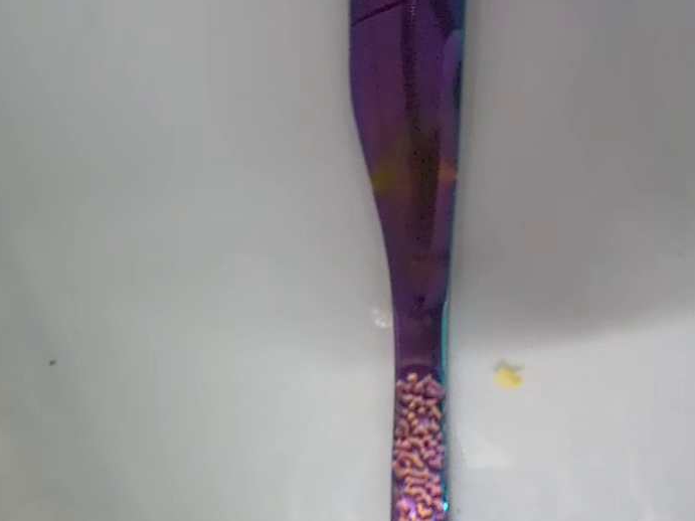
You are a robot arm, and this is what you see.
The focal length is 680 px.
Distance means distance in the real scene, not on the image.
Between point <70, 369> and point <248, 74>, the distance is 0.064 m.
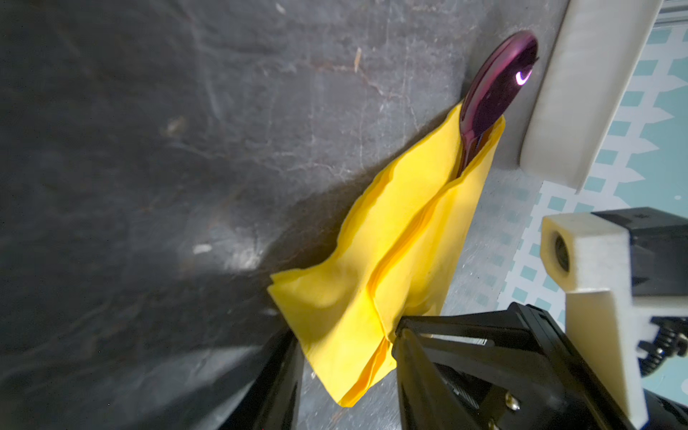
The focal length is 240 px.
Between point <574, 151> and point <435, 372>, the distance is 0.284 m.
